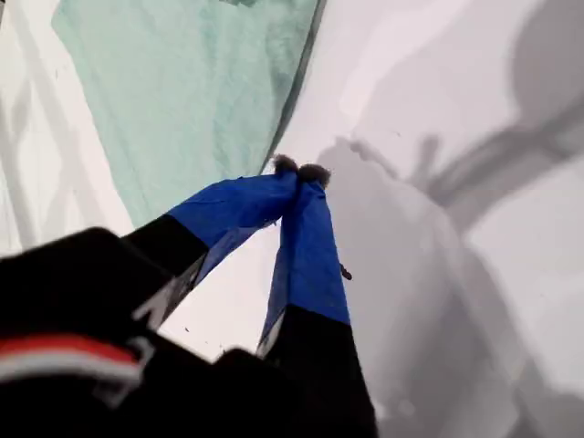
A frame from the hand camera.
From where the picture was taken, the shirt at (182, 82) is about 12.3 inches away.
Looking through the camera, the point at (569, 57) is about 6.7 inches away.
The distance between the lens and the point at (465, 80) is 7.7 inches.
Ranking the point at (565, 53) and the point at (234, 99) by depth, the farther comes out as the point at (234, 99).
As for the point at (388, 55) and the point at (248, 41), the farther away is the point at (248, 41).
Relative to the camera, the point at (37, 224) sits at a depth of 19.4 inches.
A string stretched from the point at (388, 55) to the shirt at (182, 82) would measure 6.1 inches.
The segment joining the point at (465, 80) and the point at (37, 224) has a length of 18.2 inches.
